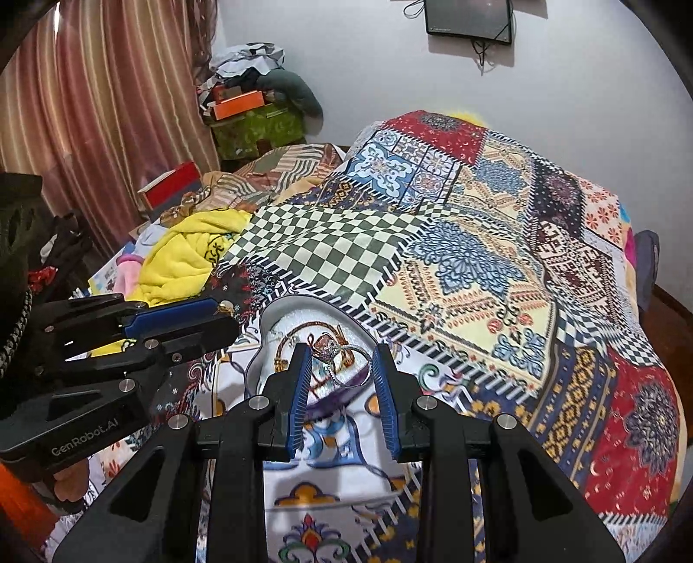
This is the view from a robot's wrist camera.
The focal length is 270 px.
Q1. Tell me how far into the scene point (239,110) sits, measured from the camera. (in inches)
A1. 45.3 inches.

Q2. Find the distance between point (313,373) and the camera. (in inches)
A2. 7.3 inches or so.

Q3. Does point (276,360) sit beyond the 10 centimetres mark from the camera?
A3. Yes

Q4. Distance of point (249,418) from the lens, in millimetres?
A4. 68 millimetres.

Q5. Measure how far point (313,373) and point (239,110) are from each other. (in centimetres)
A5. Around 149.4 centimetres.

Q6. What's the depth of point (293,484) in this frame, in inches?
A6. 5.7 inches or so.

